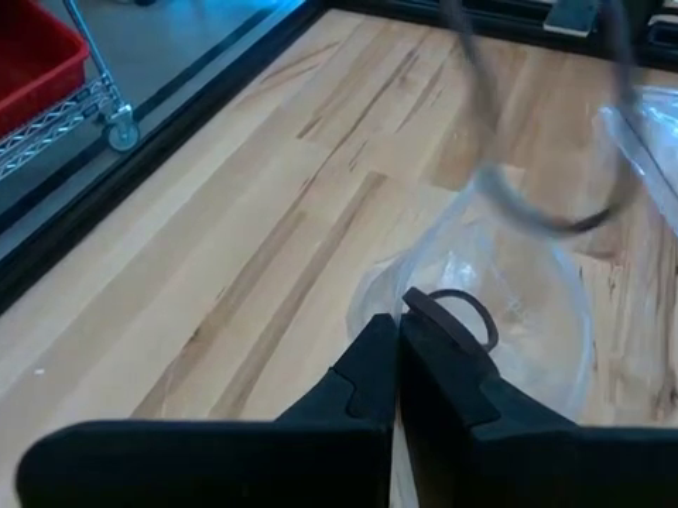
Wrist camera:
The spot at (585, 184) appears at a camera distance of 15.4 inches.
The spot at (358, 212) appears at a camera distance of 15.2 inches.
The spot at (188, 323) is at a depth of 13.0 inches.
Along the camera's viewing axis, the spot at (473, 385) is 2.7 inches out.
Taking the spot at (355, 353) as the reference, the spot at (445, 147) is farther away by 13.9 inches.
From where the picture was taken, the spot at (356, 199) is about 15.6 inches away.
